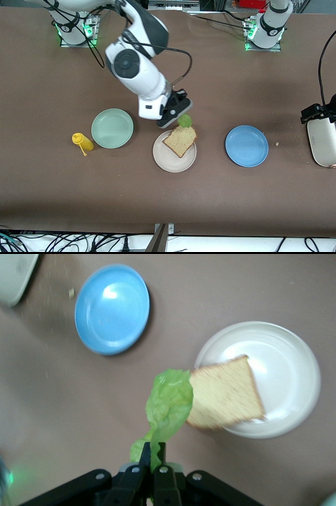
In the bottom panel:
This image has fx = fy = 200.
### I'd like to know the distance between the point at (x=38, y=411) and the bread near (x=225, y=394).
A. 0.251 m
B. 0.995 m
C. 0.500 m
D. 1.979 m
C

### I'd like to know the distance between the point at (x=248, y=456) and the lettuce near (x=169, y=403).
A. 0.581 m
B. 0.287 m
B

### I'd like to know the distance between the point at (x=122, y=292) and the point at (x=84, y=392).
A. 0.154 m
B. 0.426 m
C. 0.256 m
C

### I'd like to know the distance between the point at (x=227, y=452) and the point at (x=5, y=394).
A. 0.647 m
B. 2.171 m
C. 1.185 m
A

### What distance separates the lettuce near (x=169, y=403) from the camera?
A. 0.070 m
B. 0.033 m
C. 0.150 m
C

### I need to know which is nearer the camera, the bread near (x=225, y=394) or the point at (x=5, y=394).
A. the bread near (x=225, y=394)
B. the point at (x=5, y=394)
A

